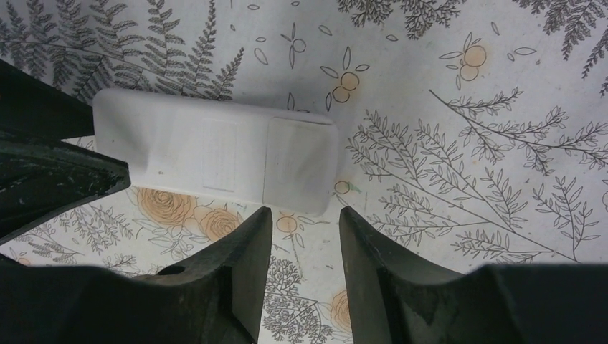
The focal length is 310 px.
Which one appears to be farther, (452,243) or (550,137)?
(452,243)

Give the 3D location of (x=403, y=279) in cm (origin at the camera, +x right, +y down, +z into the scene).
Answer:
(2.0, 2.1, 6.4)

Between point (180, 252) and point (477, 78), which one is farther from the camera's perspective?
point (180, 252)

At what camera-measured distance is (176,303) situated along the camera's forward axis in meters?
0.05

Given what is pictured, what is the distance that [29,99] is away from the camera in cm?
15.3

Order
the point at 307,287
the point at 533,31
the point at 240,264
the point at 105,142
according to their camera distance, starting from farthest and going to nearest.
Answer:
the point at 307,287 > the point at 105,142 > the point at 533,31 > the point at 240,264

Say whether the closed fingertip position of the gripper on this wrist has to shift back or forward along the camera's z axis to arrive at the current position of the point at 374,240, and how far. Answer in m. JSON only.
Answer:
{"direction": "back", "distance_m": 0.050}

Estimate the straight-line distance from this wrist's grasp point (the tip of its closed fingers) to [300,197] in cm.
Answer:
1.7

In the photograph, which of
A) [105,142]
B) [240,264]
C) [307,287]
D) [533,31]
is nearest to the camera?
[240,264]

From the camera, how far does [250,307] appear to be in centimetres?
9.6

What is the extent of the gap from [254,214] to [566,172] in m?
0.16

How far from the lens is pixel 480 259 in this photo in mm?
182

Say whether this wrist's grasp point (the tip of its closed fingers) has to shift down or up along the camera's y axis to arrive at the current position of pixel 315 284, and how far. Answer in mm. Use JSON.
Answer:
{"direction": "down", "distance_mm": 53}

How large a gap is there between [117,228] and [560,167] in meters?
0.27

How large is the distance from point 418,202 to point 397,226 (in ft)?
0.06

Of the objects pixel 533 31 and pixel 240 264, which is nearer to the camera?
pixel 240 264

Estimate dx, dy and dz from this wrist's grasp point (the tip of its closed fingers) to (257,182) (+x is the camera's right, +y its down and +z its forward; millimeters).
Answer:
(-26, -15, 17)

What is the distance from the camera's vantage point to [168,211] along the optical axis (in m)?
0.20

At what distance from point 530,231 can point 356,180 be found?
4.00 inches

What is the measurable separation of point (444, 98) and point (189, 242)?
0.18m

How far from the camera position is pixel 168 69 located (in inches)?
6.73

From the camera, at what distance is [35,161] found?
124 millimetres

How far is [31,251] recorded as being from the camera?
8.99 inches

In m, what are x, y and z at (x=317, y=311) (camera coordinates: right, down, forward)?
(0.007, 0.092, 0.210)

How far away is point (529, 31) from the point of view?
14.2cm

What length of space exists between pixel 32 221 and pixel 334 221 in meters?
0.15

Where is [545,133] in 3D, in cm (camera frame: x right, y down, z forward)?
(12.1, -2.1, 15.5)
